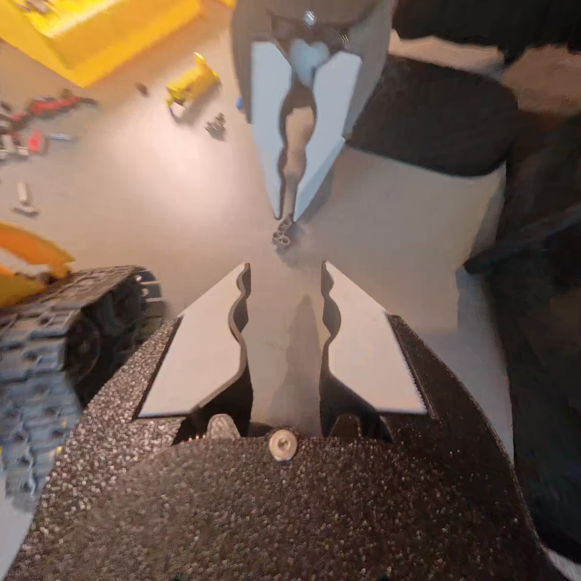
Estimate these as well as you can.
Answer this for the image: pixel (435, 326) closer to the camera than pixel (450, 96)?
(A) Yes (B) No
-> (A) Yes
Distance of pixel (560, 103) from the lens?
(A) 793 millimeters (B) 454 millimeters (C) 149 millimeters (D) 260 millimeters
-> (D) 260 millimeters
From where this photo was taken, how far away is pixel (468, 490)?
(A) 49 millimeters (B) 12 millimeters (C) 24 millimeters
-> (A) 49 millimeters
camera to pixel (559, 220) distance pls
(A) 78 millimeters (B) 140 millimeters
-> (B) 140 millimeters
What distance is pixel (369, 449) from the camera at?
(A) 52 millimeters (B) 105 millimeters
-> (A) 52 millimeters
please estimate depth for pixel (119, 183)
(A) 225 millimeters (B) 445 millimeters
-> (A) 225 millimeters
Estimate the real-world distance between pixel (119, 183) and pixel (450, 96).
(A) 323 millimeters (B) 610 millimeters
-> (A) 323 millimeters
